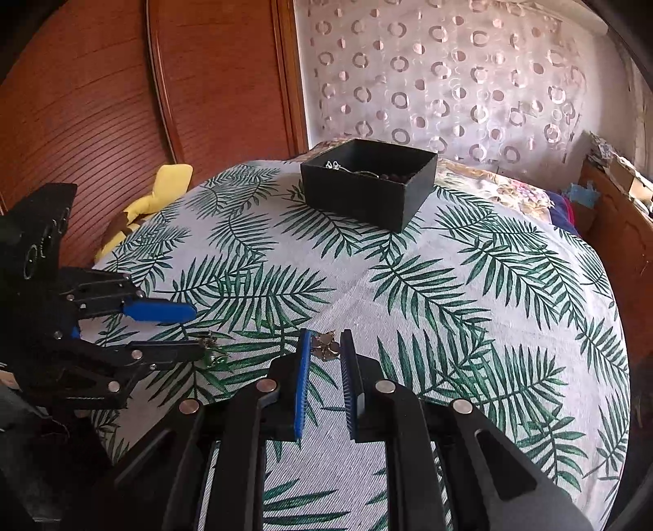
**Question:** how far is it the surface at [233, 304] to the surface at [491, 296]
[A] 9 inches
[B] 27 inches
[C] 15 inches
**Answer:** A

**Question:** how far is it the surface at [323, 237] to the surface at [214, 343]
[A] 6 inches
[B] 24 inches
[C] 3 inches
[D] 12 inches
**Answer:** A

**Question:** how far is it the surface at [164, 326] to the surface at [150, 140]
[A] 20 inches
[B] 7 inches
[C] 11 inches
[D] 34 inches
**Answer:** D

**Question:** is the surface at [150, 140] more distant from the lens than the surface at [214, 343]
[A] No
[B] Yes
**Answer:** B

